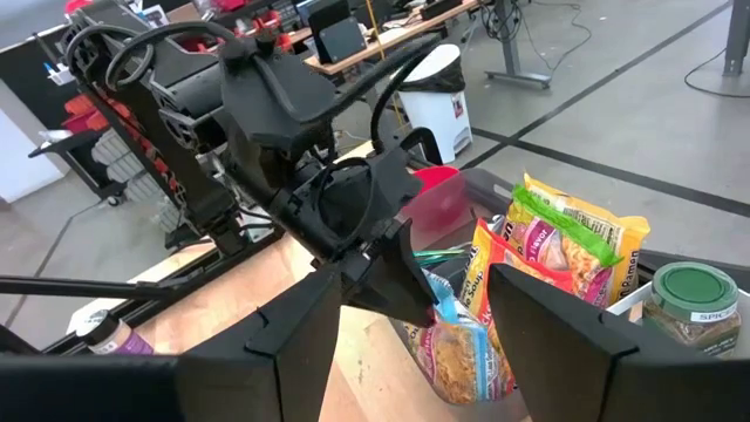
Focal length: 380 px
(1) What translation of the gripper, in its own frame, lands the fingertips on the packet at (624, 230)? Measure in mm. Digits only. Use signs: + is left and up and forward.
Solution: -178, -57, 170
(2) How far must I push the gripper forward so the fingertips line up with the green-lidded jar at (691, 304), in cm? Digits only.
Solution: 11.5
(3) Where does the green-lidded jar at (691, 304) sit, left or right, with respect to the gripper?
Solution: right
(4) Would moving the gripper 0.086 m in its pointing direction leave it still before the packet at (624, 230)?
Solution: yes
